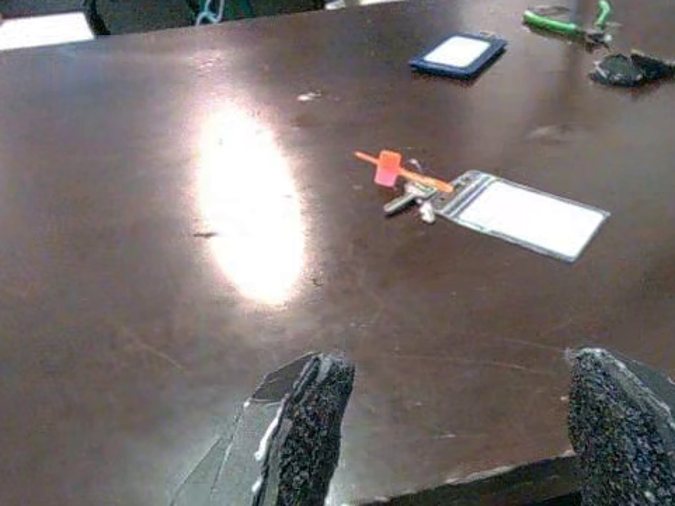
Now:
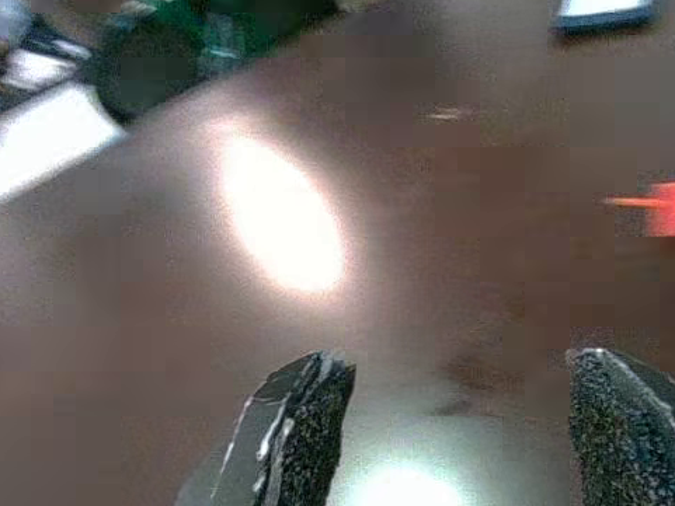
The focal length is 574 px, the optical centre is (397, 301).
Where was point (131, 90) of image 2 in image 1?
[123, 16]
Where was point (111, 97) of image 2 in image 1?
[99, 17]
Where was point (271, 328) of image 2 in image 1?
[116, 178]
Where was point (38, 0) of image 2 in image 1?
out of view
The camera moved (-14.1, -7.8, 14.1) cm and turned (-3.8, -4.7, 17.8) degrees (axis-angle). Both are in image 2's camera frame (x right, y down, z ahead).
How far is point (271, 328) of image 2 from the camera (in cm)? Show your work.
Match in image 1: (116, 178)
Lens distortion: small
Without the rotation = (116, 178) rotated by (3.8, 4.7, -17.8) degrees = (140, 227)
Disparity in x = 140 − 271 = -131 px
Pixels from centre = 140 − 397 = -257 px
Depth = (focal length × move right − pixels from centre × move ahead) / disparity = (574 × (-14.1) − (-257) × 14.1) / (-131) = (-8093.4 − (-3623.7)) / (-131) = -4469.7 / (-131) = 34.1 cm
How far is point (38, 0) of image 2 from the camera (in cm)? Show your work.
Match in image 1: out of view, so can't triangulate
Estimated depth ≈ 94.2 cm
